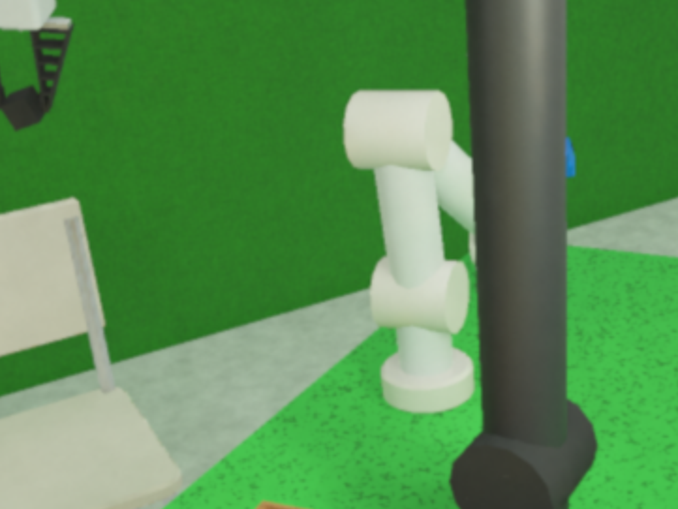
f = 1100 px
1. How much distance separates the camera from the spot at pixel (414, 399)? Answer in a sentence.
Seen from the camera, the spot at pixel (414, 399) lies at a depth of 1.137 metres.
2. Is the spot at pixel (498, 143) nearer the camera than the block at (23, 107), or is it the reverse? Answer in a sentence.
Looking at the spot at pixel (498, 143) and the block at (23, 107), the camera sits closer to the spot at pixel (498, 143).
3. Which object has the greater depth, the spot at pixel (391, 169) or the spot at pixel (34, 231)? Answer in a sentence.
Between the spot at pixel (391, 169) and the spot at pixel (34, 231), the one lying at greater depth is the spot at pixel (34, 231).
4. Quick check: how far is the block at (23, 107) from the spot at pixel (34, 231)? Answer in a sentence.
The distance of the block at (23, 107) from the spot at pixel (34, 231) is about 1.060 metres.
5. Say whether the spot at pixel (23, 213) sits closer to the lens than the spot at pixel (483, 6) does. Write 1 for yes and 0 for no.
0
